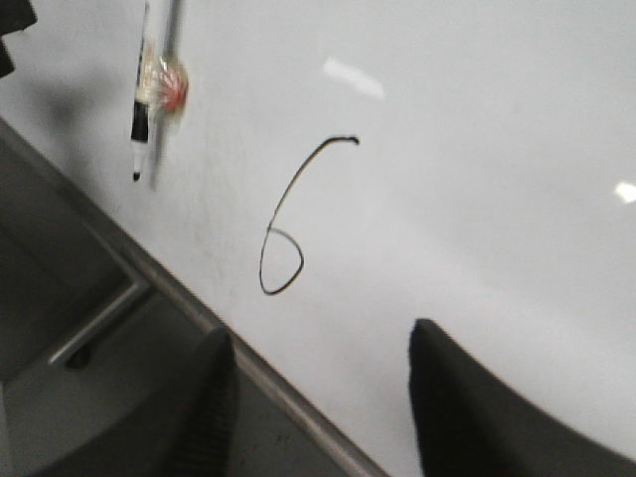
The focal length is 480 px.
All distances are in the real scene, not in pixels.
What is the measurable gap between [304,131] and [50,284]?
1220 mm

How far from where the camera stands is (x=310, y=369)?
30.9 centimetres

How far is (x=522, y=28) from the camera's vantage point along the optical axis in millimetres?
214

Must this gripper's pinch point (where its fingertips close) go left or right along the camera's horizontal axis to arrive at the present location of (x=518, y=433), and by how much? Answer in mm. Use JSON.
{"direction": "right", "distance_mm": 27}

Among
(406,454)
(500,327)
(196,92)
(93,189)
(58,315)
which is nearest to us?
(500,327)

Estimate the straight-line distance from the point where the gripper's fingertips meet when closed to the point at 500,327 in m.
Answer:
0.144

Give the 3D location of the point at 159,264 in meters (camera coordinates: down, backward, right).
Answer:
(0.030, -0.396, -0.132)

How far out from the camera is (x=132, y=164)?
408 mm

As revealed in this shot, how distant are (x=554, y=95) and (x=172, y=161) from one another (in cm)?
27.0

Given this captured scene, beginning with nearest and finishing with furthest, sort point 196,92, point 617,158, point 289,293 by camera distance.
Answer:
point 617,158 < point 289,293 < point 196,92

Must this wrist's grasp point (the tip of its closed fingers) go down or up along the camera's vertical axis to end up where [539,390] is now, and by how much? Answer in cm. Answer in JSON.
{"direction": "down", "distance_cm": 4.3}

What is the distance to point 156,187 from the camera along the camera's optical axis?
15.31 inches

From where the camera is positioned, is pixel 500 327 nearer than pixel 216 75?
Yes

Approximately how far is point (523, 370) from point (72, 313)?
1.395 metres

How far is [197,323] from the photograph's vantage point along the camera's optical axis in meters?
0.368

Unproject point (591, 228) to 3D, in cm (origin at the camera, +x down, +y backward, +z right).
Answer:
(0.0, -20.5, 11.3)

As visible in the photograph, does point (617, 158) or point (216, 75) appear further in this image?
point (216, 75)

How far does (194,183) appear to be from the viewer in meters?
0.361

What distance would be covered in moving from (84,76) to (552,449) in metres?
0.478

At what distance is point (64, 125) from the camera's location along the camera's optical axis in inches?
18.35

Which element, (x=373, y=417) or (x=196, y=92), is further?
(x=196, y=92)

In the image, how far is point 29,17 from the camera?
283mm

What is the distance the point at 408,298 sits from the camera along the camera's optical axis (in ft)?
0.858

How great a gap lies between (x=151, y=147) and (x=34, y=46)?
215mm

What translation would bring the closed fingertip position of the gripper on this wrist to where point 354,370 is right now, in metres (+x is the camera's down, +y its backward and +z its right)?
(0.052, -0.171, 0.018)

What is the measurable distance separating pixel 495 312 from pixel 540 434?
0.568ft

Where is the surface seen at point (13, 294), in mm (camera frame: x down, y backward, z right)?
(165, -1218, -766)
